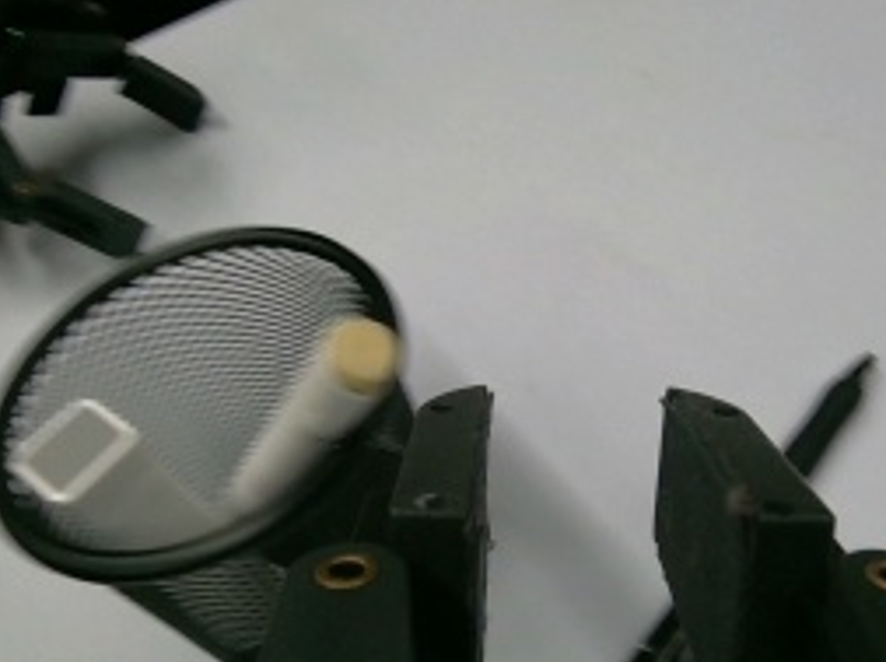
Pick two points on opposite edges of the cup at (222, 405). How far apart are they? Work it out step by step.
Real size ≈ 8.6 cm
Opposite edges: (72, 574), (355, 258)
Apparent size = √((355 − 72)² + (574 − 258)²) = 424 px
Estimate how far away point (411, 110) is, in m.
0.379
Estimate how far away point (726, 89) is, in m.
0.352
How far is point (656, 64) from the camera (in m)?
0.371
